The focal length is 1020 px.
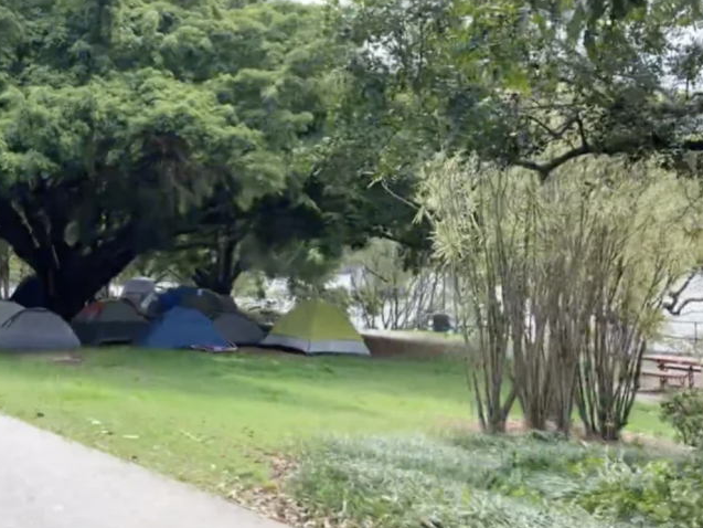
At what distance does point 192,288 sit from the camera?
29.8 m

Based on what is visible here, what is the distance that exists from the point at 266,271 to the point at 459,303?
2955cm

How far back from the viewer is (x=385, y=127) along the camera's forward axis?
9.55 metres

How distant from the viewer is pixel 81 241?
24.0 m

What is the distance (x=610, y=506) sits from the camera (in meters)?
6.37

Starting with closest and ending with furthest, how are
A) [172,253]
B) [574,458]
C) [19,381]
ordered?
[574,458], [19,381], [172,253]

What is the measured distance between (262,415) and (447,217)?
3390 mm

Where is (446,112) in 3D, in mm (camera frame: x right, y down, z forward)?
(751, -1200, 8022)

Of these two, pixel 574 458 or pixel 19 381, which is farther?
pixel 19 381

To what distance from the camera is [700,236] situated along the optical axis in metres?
10.5

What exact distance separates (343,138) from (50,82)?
33.9 feet

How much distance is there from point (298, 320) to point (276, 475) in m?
15.2

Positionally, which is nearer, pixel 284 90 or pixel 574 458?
pixel 574 458

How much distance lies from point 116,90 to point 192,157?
2.00 m

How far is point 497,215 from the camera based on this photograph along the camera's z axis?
33.8ft

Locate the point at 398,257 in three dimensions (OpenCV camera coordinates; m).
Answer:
(1.43, -0.18, 30.49)

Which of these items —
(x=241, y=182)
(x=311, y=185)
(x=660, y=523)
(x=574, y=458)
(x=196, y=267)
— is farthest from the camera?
(x=196, y=267)

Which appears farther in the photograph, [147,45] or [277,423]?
[147,45]

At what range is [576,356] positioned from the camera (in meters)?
10.8

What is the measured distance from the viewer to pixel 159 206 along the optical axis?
20.3 meters

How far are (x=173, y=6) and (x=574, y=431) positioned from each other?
14857 mm

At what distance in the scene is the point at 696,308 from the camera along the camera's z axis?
17.2m

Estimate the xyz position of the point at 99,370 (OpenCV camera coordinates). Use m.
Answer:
(-4.04, 1.71, 16.40)
